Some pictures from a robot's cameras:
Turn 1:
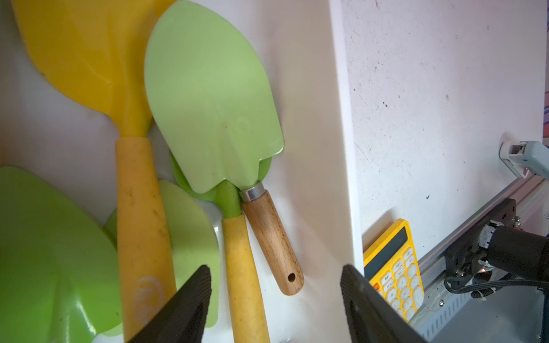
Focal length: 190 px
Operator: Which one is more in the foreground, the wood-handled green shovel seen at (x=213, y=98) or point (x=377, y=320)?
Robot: Point (x=377, y=320) is nearer the lens.
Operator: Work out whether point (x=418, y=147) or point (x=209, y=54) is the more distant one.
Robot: Looks like point (x=418, y=147).
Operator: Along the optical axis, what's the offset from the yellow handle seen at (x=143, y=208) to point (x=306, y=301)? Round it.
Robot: About 7 cm further away.
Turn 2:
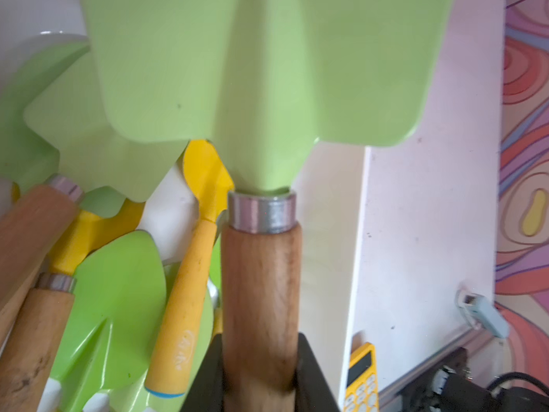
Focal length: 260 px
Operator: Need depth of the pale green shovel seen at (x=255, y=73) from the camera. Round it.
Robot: Approximately 5 cm.
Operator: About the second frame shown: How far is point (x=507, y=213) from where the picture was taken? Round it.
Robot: Somewhere near 59 cm.
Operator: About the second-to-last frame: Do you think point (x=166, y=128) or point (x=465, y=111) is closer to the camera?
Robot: Point (x=166, y=128) is closer.
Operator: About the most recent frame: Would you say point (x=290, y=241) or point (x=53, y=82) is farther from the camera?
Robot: Point (x=53, y=82) is farther.
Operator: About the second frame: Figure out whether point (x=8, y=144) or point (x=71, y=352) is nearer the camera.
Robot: That would be point (x=8, y=144).
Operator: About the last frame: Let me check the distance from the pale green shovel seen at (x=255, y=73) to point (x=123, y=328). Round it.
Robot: roughly 17 cm
